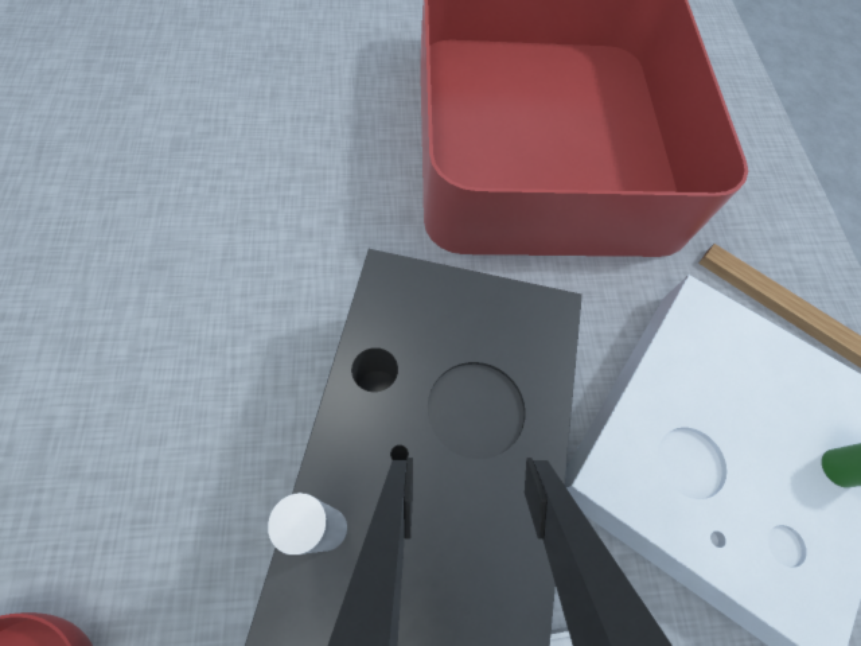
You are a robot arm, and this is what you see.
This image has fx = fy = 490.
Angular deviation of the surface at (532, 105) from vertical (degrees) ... 90
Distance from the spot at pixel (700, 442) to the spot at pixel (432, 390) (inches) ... 6
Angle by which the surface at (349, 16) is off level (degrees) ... 0
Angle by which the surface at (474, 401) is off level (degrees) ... 0
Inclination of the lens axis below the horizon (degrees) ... 66
